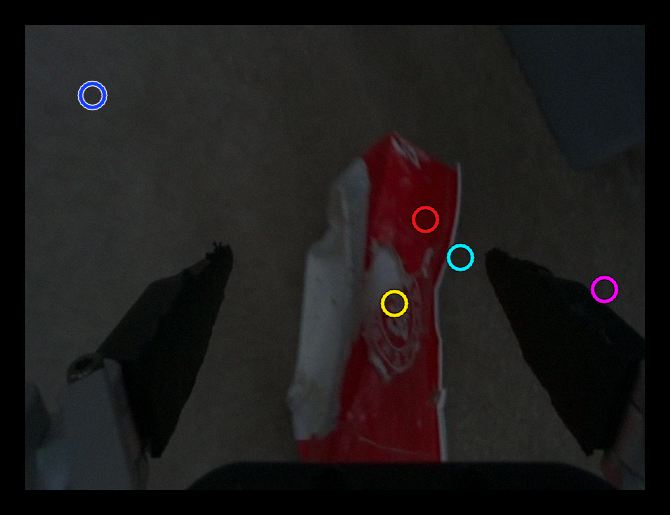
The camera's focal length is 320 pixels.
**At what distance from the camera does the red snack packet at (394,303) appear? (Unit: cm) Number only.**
15.2

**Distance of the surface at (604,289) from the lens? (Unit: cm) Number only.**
22.3

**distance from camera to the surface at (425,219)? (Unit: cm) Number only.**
17.0

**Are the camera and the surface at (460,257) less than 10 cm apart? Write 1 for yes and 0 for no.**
0

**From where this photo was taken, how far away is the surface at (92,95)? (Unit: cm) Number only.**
19.2

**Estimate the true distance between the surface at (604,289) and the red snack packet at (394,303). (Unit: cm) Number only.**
17.9

